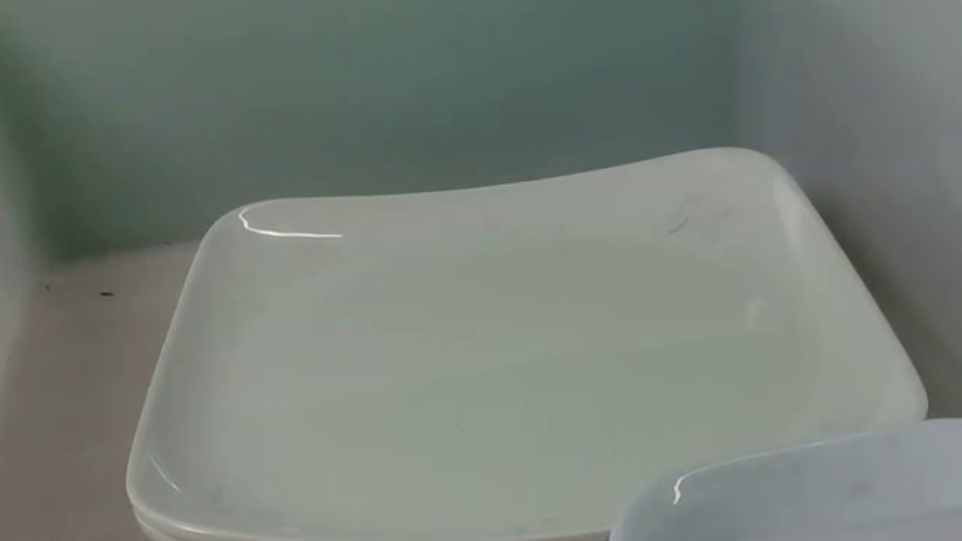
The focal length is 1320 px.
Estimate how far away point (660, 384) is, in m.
0.441
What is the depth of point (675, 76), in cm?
58.5
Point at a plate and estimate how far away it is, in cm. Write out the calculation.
Position in the image: (506, 365)
Opposite edges: (143, 413), (891, 327)
Span in pixels = √((891 - 143)² + (413 - 327)²) = 753 px
True span ≈ 24.5 cm
Depth = focal length × true span / span in pixels = 1320 × 24.5 / 753 = 42.9 cm
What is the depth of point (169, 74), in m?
0.566
